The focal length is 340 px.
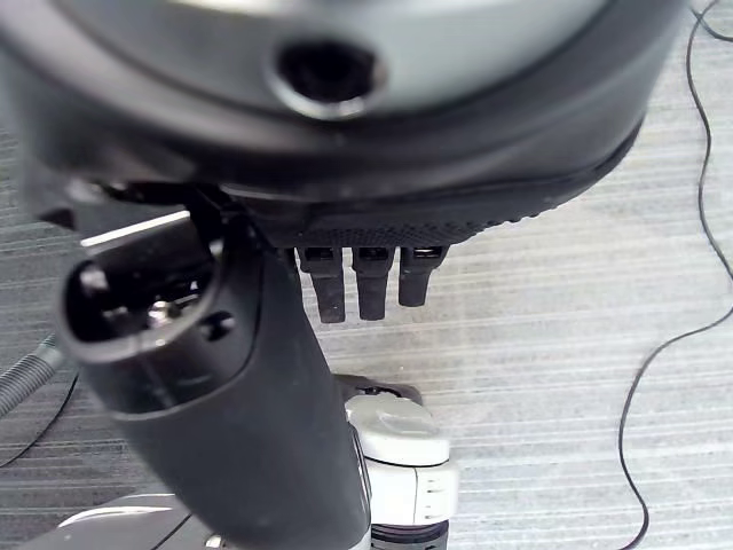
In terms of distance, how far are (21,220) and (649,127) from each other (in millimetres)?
1206

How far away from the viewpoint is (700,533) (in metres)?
0.55

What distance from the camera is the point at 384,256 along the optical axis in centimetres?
13.1

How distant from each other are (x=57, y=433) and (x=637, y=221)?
1099 millimetres

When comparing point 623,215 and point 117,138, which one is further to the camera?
point 623,215

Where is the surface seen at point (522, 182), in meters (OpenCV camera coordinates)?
(0.029, -0.019, 0.064)

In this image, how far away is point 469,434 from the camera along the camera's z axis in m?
0.60

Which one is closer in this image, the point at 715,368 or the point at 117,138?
the point at 117,138

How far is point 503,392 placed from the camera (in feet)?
1.96

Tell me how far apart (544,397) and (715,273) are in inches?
13.22

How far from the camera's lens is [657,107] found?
57.2 centimetres

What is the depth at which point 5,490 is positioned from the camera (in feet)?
2.17

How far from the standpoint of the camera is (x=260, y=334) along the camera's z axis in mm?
63

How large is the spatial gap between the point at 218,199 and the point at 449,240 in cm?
5.7

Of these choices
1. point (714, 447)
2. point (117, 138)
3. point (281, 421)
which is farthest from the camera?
point (714, 447)

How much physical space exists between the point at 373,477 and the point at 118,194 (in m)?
0.30

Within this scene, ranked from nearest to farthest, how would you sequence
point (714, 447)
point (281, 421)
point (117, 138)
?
1. point (117, 138)
2. point (281, 421)
3. point (714, 447)

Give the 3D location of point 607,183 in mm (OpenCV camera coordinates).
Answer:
(407, -172, 581)

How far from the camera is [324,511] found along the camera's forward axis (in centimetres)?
9.8

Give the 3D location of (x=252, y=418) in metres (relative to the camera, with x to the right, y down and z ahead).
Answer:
(-0.021, 0.025, 0.064)

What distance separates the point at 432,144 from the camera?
53mm

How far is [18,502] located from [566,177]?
1.03 meters

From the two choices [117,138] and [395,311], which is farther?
[395,311]
